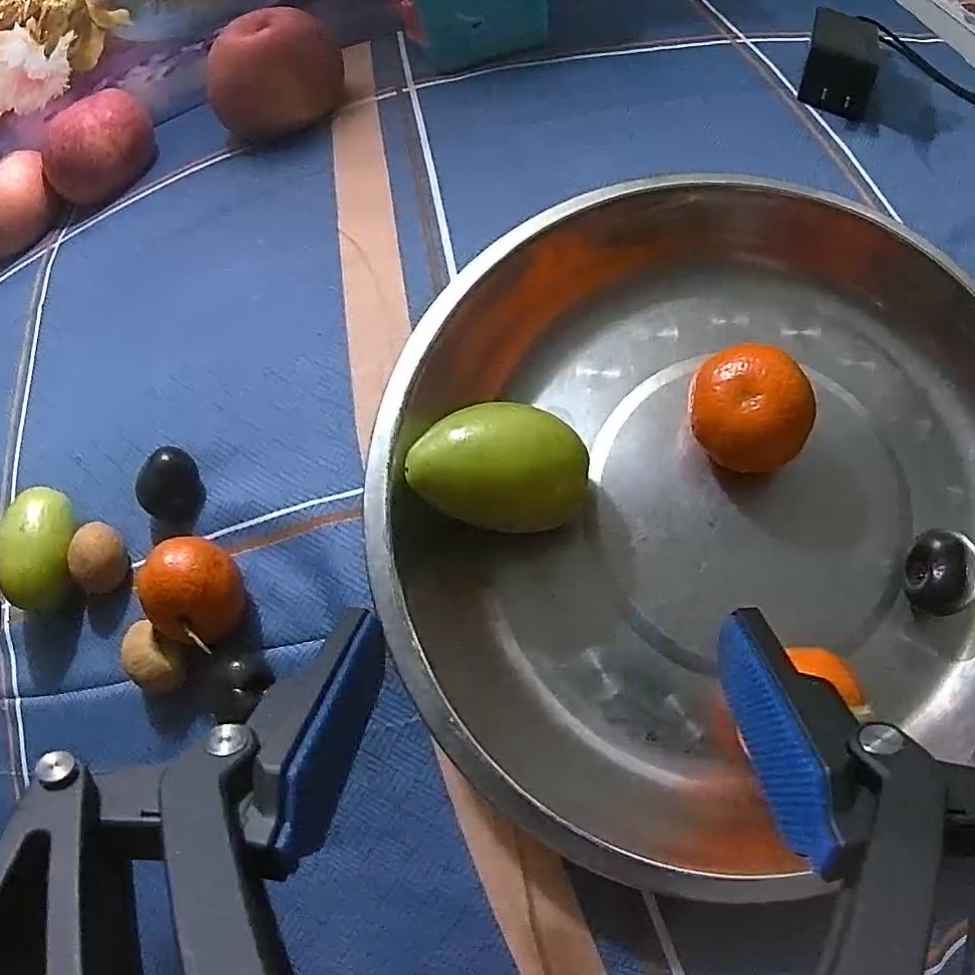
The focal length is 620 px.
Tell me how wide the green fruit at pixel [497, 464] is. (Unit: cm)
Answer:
Maybe 3.5 cm.
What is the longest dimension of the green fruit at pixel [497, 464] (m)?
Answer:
Probably 0.050 m.
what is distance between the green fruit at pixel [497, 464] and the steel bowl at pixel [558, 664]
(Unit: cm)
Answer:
The distance is about 6.3 cm.
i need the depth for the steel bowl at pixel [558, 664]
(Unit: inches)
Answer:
Its depth is about 6.9 in.
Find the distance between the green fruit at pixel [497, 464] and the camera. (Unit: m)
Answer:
Estimated at 0.163 m.
